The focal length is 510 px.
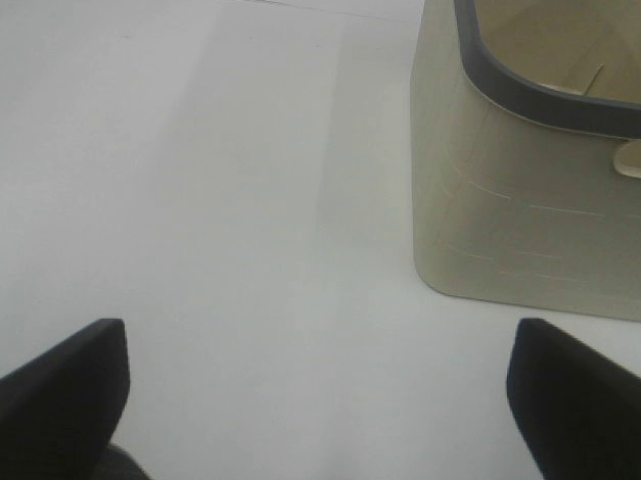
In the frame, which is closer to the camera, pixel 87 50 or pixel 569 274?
pixel 569 274

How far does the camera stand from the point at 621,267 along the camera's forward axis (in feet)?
1.154

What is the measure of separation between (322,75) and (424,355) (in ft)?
1.140

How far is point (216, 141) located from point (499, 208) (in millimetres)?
295

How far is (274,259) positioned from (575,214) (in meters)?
0.226

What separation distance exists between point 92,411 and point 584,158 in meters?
0.265

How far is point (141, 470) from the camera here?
32.6cm

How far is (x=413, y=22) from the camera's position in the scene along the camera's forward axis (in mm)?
661

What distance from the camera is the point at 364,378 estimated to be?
0.372 meters

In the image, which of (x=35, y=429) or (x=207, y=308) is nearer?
(x=35, y=429)

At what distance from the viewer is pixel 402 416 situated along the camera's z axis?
35.8 centimetres

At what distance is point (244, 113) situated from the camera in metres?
0.534

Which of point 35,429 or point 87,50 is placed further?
point 87,50

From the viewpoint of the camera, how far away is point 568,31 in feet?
1.830

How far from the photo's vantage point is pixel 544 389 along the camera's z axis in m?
0.106

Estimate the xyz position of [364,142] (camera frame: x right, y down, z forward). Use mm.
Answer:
(45, -100, 520)

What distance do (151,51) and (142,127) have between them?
5.13 inches

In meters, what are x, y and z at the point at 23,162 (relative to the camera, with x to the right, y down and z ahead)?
(-0.273, -0.071, 0.471)

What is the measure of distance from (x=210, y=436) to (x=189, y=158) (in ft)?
0.852

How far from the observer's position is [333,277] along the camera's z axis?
1.381 feet

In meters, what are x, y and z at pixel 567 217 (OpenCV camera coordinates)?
(0.152, -0.014, 0.316)

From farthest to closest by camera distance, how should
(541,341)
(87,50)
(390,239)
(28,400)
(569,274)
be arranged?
(87,50) → (390,239) → (569,274) → (541,341) → (28,400)

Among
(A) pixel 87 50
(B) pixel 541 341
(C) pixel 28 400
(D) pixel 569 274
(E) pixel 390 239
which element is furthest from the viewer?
(A) pixel 87 50
